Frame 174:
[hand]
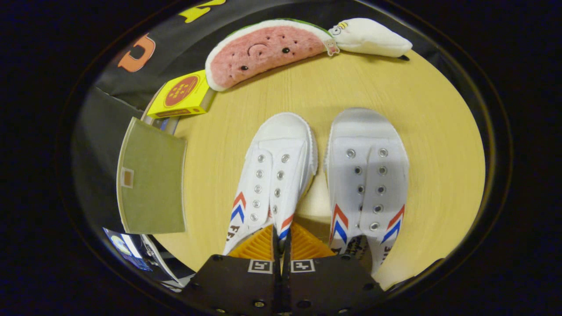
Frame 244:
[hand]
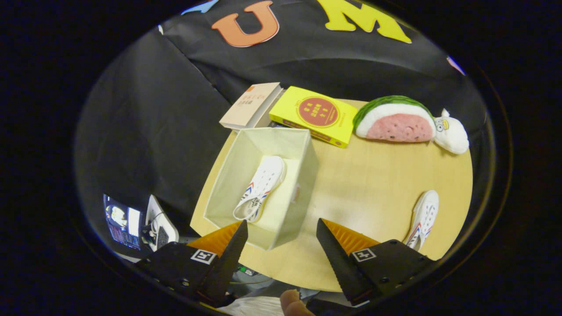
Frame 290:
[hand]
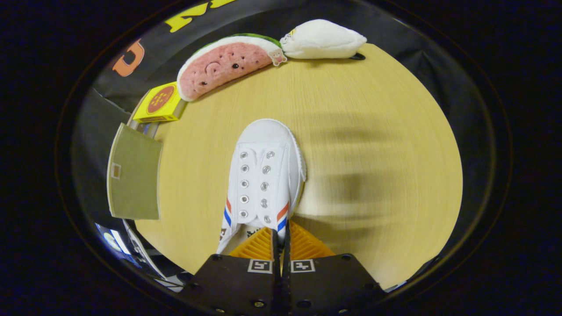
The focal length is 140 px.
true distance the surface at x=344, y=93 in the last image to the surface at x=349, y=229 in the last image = 23.2 cm
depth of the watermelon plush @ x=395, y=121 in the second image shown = 29.9 cm
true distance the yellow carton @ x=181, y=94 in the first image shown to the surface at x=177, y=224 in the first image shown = 38.8 cm
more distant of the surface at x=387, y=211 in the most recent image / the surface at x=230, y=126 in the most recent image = the surface at x=230, y=126 in the most recent image
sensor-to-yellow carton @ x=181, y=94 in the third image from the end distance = 27.4 cm
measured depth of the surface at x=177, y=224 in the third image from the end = 21.8 cm
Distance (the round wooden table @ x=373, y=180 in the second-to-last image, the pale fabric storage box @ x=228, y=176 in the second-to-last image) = 43.3 cm
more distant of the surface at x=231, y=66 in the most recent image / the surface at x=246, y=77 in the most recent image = the surface at x=246, y=77 in the most recent image
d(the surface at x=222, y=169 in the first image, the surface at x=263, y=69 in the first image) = 23.3 cm
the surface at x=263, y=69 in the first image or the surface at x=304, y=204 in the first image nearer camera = the surface at x=304, y=204 in the first image
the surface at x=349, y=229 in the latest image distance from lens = 14.4 cm
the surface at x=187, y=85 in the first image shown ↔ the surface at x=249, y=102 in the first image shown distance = 26.0 cm
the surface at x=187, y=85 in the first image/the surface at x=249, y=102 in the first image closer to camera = the surface at x=249, y=102 in the first image
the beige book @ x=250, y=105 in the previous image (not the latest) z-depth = 50.4 cm
